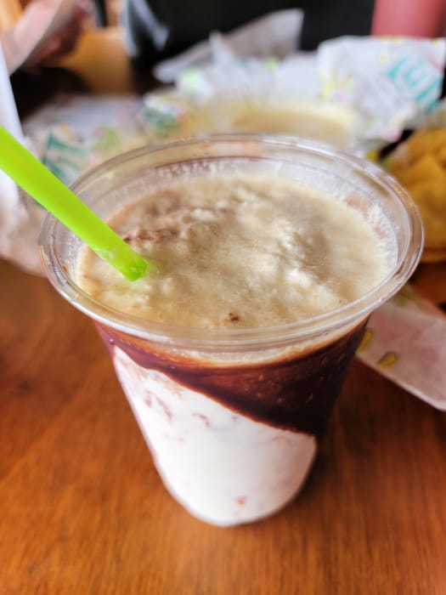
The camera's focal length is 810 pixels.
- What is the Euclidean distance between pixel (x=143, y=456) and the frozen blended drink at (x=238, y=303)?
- 84 millimeters
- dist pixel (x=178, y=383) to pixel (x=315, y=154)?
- 95 millimeters
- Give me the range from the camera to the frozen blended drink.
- 211 millimeters
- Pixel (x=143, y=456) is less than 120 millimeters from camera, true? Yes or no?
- no
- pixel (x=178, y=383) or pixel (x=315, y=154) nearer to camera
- pixel (x=178, y=383)
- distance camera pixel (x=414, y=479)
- 259 millimeters
